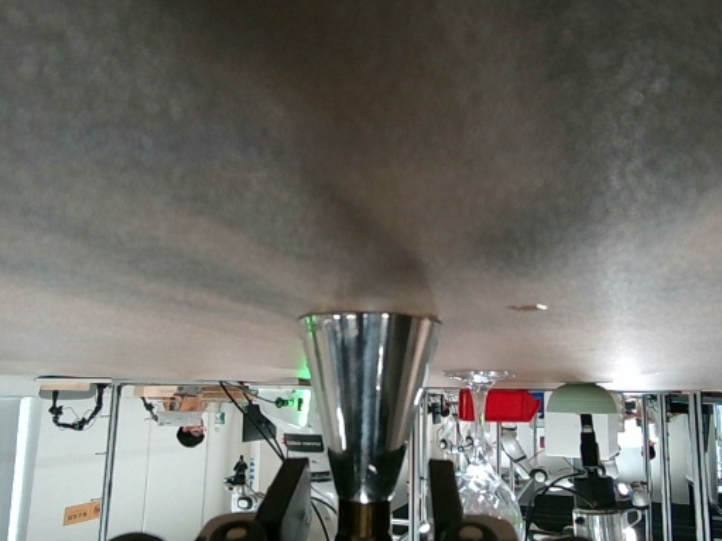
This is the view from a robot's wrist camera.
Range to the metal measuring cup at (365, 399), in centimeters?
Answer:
Its depth is about 14.1 centimeters.
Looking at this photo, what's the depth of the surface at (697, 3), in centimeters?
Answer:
Around 3.1 centimeters.
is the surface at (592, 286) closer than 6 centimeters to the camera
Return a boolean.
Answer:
False
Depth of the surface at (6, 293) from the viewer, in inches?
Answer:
Roughly 5.0 inches.
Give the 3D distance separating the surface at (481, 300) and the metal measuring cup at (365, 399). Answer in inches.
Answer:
Around 1.7 inches, point to point.
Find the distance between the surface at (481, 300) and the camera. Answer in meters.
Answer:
The depth is 0.120 meters.
